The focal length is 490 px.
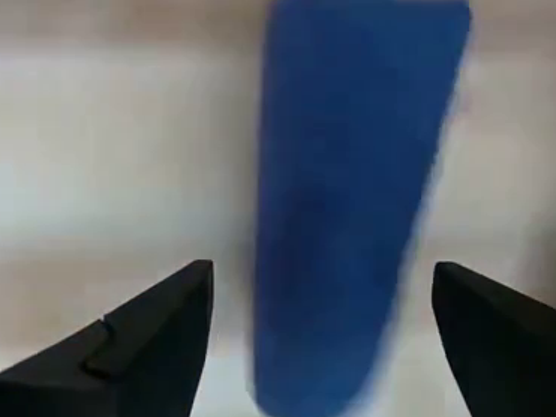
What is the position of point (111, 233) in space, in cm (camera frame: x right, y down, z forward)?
(-4.6, 0.7, 13.4)

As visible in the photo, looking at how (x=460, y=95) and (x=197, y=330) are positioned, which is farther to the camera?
(x=460, y=95)

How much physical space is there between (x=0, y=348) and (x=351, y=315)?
10.6cm

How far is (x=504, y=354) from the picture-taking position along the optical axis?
0.079 m

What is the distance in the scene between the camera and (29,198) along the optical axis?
12.6 centimetres

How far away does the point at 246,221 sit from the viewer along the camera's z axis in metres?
0.139

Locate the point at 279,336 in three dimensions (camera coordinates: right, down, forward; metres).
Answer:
(0.000, 0.039, 0.152)

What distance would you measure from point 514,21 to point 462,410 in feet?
0.485

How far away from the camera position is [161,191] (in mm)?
130

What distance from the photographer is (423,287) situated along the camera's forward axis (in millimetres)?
161

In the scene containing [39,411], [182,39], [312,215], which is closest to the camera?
[39,411]

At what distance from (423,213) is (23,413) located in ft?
0.403

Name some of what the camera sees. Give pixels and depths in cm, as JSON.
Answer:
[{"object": "dark-blue cylinder", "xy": [352, 194], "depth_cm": 13.2}]

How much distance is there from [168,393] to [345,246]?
74 mm

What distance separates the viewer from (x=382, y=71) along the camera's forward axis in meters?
0.118

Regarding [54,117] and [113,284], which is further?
[113,284]

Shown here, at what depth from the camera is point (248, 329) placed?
0.521ft

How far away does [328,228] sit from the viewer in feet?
0.444
